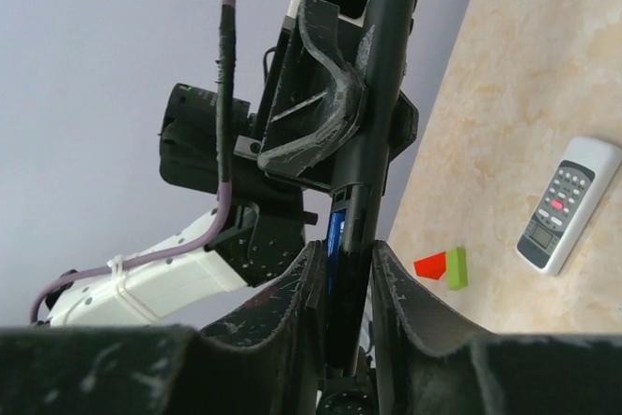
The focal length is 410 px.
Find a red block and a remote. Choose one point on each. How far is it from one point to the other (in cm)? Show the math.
Red block: at (430, 266), depth ≈ 55.7 cm
Remote: at (590, 161), depth ≈ 36.5 cm
Offset in the image plane ≈ 17.1 cm
Depth offset = 55.7 − 36.5 = 19.2 cm
Distance = √(offset in the image plane² + depth offset²) = √(17.1² + 19.2²) = 25.7 cm
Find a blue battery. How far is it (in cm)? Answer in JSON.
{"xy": [338, 216], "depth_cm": 14.4}
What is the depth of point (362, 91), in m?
0.139
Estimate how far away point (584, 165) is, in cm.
36.9
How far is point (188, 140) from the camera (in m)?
0.296
